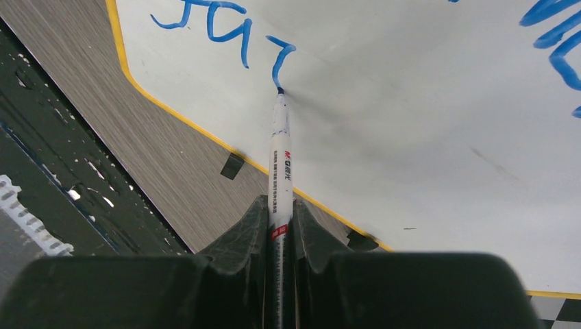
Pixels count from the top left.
Query: The whiteboard seen at [411, 102] is it farther from camera than the point at [285, 288]? Answer yes or no.
Result: yes
Query: am i right that the point at [72, 247] is further from camera than the white marker seen at [281, 157]
Answer yes or no.
Result: yes
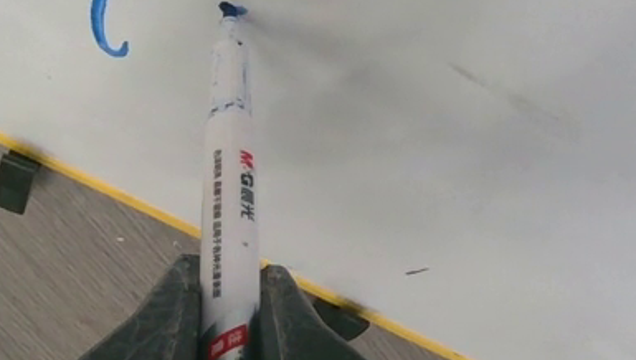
Query: The white marker seen at [232, 164] is it farther from camera than the point at [281, 50]? Answer yes or no.
Result: no
Query: am i right that the point at [40, 91] is further from camera than the point at [541, 170]
Answer yes or no.
Result: yes
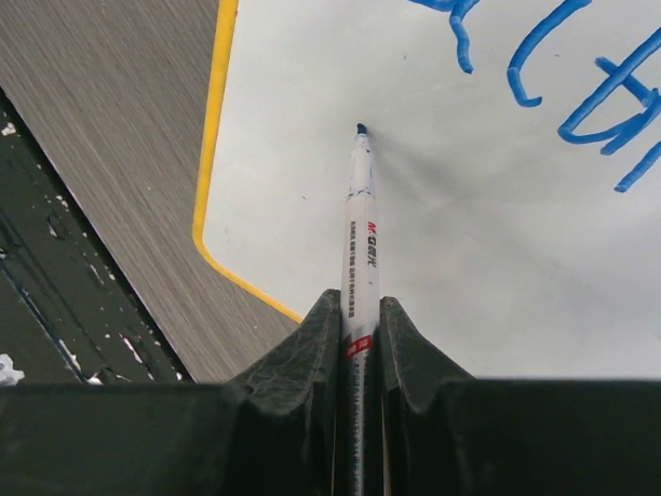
Query: The point at [350, 14] is it farther from camera than the point at [95, 99]? Answer yes or no.
Result: no
Query: am i right that the point at [369, 15] is further from camera than the point at [480, 181]
Answer yes or no.
Result: no
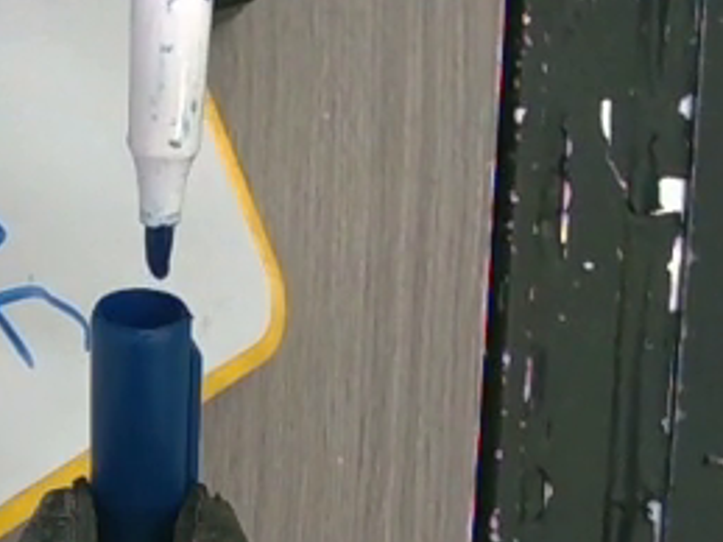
Query: The point at [696, 504] is it farther from camera than the blue cap seen at [143, 398]? Answer yes or no.
Result: yes
